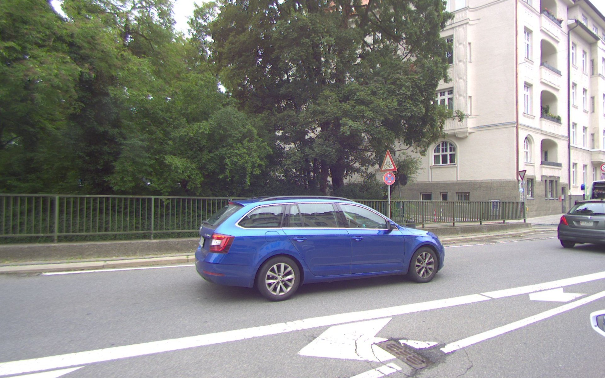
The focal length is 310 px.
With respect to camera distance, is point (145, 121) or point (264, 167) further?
point (264, 167)

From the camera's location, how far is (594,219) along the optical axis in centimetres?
859

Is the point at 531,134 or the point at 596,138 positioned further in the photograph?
the point at 596,138

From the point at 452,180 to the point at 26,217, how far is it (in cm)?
2562

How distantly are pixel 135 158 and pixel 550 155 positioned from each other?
31567mm

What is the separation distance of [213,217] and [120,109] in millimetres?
10996

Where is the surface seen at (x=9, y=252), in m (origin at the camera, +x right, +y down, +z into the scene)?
(-5.85, 1.17, 6.14)

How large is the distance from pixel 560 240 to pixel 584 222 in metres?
0.94

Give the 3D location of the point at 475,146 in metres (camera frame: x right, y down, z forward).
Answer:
(13.00, -3.30, 23.69)

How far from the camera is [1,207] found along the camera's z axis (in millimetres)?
11336

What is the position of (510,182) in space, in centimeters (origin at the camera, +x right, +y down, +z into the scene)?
(1470, -61, 2219)

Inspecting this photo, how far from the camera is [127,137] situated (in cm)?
1174

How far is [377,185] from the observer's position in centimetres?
2098

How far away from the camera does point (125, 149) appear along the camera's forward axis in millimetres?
11478

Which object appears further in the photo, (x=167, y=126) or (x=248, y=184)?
(x=248, y=184)

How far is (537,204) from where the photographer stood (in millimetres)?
24347

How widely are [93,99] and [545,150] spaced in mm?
32674

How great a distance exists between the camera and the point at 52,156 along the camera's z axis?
1192cm

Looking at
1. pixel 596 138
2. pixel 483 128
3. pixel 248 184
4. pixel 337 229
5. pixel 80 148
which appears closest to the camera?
pixel 337 229

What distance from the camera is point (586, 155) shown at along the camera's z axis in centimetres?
3106

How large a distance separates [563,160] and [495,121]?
34.5 feet

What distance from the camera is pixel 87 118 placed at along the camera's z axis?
10846 millimetres

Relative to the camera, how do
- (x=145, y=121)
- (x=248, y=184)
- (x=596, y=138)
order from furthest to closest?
1. (x=596, y=138)
2. (x=248, y=184)
3. (x=145, y=121)
